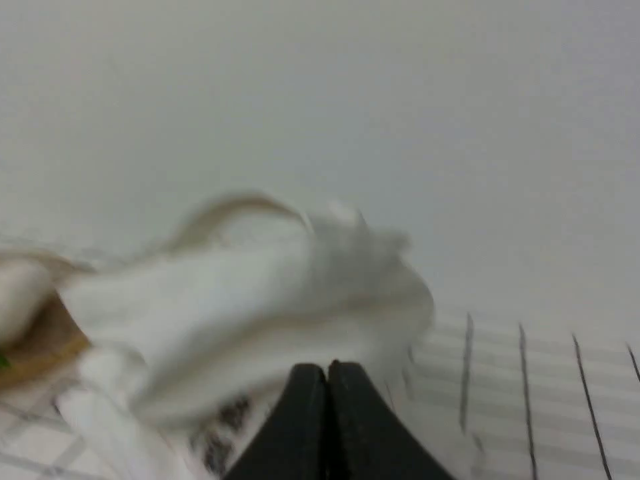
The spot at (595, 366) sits 0.51 m from the camera.
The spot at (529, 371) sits 0.50 m from the camera.
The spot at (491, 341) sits 0.54 m from the camera.
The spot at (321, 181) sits 0.59 m from the camera.
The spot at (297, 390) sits 0.10 m from the camera.
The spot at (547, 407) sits 0.46 m from the camera.
